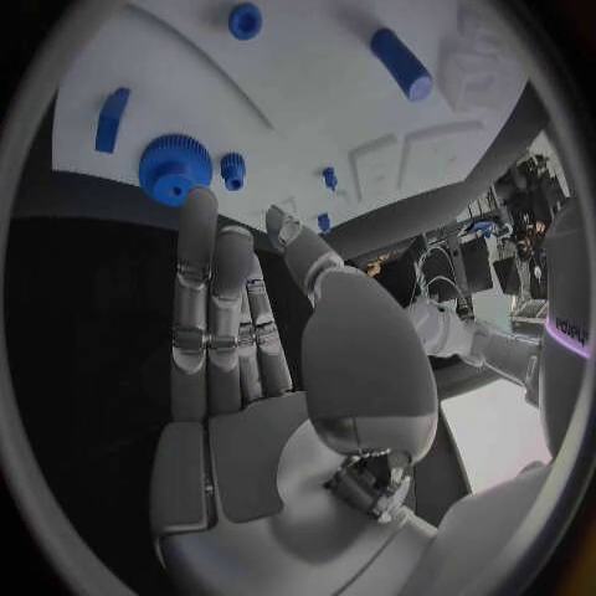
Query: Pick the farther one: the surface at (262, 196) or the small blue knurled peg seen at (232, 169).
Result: surface at (262, 196)
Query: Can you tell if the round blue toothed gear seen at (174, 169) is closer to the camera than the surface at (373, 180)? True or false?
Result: True.
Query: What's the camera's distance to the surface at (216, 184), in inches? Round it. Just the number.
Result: 6
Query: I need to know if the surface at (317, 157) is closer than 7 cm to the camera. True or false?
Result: False.
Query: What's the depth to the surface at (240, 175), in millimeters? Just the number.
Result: 118
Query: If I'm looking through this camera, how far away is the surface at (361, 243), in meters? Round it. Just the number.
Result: 0.52
